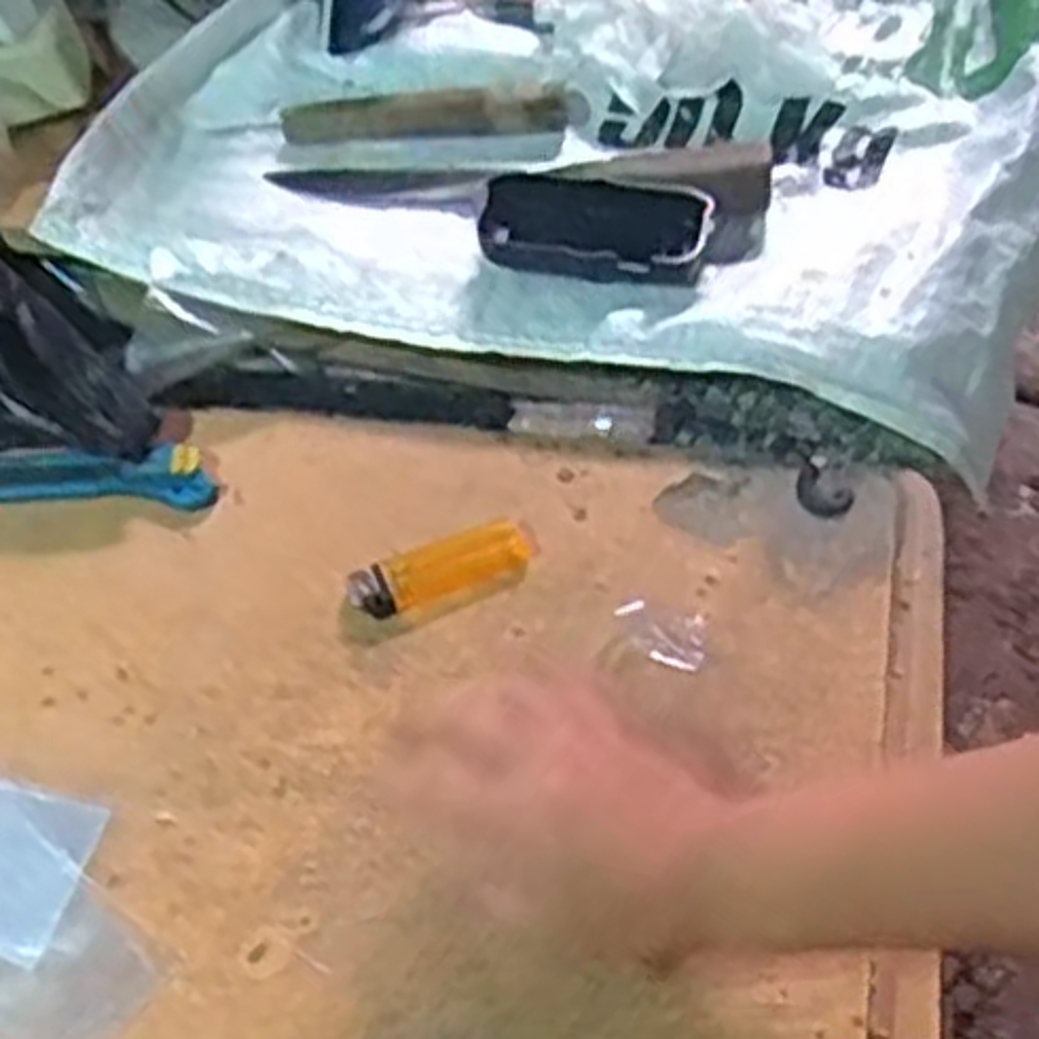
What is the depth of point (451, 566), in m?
0.61
